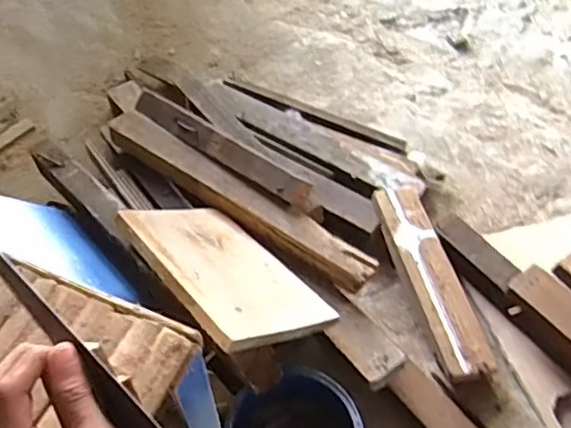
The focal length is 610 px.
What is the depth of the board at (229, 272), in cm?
77.3
